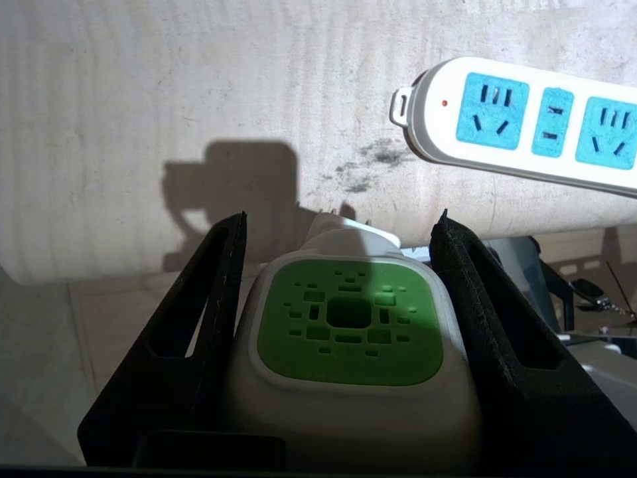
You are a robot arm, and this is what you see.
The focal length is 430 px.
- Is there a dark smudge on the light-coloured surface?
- Yes, there's one.
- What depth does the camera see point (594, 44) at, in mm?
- It's 250 mm away.
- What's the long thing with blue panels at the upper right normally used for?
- It's for plugging in several electrical devices from a single outlet.
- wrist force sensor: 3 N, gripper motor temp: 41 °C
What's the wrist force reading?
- 3 N
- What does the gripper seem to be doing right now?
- It seems to be grasping or holding a white object with a green top between its black jaws.
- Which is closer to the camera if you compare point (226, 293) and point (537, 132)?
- Point (226, 293) sits closer.
